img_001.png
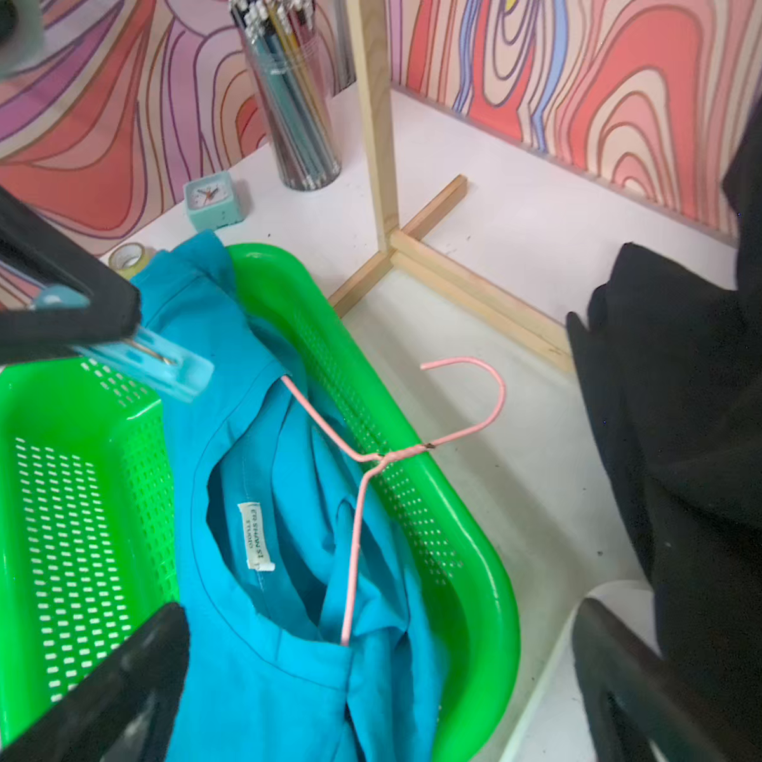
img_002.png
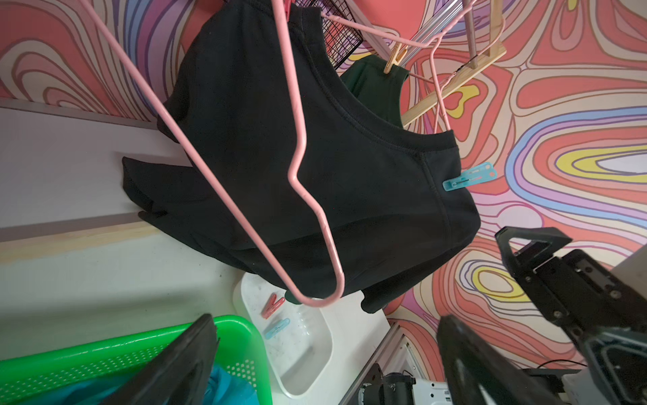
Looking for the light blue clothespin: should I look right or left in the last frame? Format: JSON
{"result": "right"}
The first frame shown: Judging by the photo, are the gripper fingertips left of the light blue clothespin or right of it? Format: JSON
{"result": "right"}
